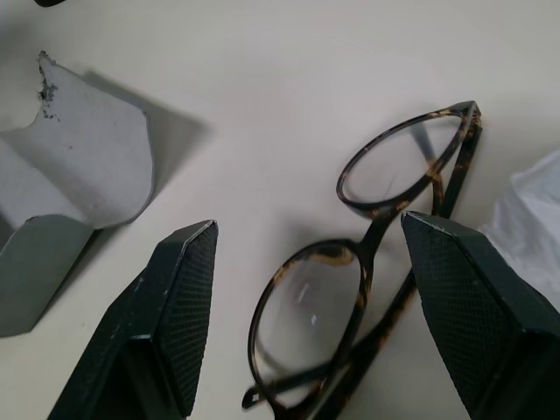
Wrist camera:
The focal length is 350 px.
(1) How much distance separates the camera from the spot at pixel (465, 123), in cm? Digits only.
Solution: 14.5
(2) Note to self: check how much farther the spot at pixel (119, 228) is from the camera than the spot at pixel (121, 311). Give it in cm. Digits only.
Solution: 11.9
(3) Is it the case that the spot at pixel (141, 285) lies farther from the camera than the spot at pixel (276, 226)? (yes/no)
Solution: no
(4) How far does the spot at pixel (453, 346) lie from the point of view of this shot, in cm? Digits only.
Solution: 7.3
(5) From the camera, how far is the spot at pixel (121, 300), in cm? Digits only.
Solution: 6.4
